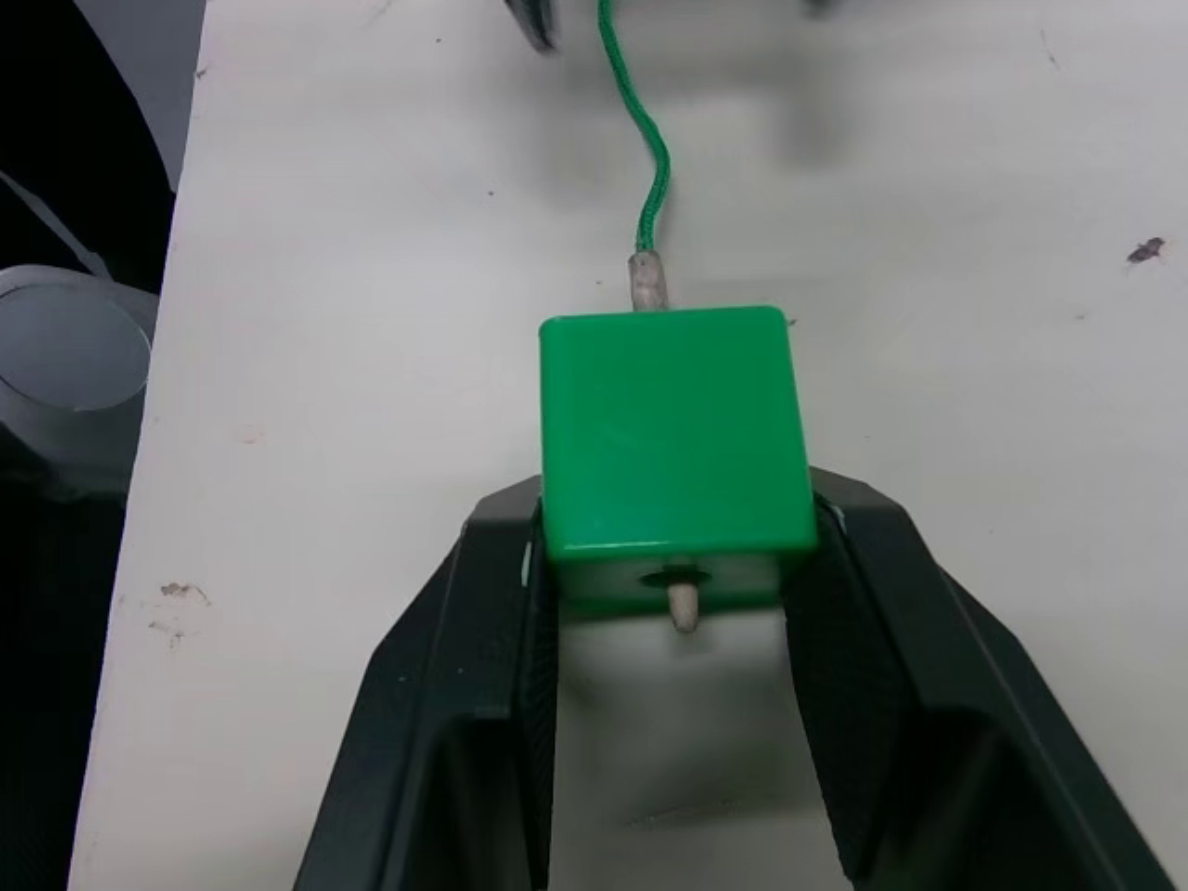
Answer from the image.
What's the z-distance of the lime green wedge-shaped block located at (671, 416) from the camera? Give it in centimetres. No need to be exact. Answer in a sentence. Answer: The camera sees the lime green wedge-shaped block located at (671, 416) at a depth of 8 centimetres.
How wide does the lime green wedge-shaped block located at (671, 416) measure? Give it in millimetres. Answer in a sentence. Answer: The real width of the lime green wedge-shaped block located at (671, 416) is roughly 28 millimetres.
